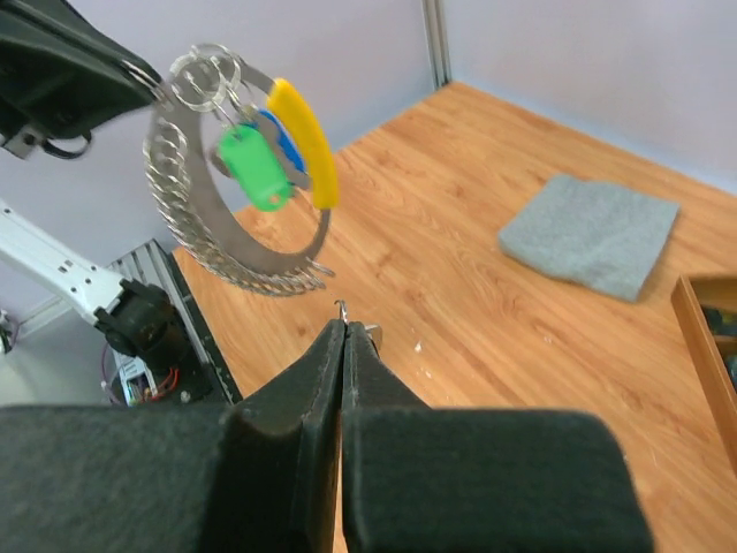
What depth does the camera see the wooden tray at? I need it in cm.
51.0 centimetres
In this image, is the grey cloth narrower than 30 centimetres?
yes
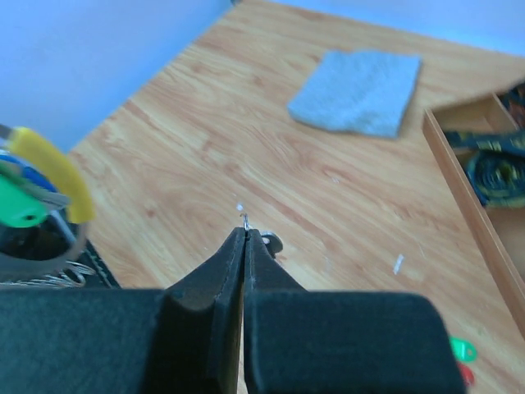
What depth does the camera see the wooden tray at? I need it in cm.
46.9 centimetres
